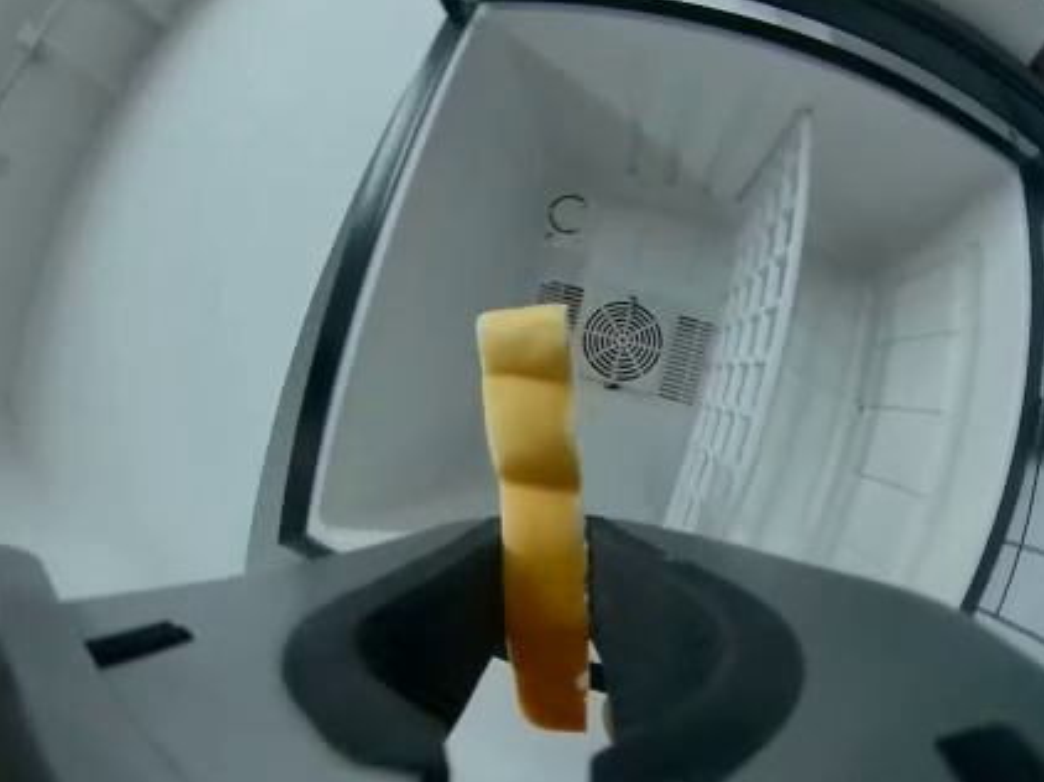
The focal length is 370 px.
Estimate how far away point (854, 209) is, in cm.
26.2
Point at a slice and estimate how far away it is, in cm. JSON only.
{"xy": [540, 533], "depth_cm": 9.6}
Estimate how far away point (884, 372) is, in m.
0.282
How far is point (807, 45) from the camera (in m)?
0.159
